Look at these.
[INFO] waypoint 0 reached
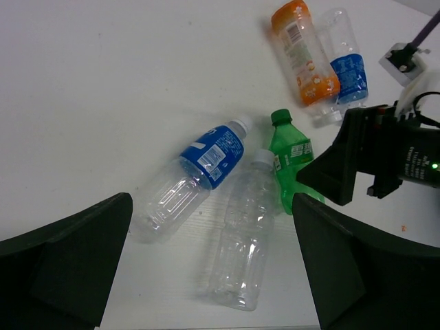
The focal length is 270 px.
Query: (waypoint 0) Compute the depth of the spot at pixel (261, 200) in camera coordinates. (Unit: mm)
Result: 395 millimetres.
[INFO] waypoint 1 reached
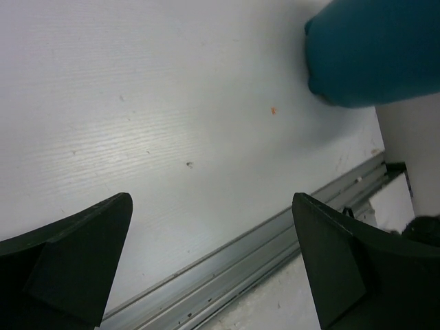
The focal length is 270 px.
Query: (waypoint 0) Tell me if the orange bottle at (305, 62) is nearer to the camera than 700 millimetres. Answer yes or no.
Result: Yes.
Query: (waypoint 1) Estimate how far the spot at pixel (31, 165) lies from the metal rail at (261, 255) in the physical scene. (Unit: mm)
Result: 297 millimetres.
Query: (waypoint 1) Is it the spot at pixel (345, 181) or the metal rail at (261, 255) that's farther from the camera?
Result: The spot at pixel (345, 181).
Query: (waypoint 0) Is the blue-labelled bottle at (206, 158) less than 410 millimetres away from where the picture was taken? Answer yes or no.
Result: Yes.
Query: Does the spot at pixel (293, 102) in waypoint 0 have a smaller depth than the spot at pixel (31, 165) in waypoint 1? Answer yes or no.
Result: No.
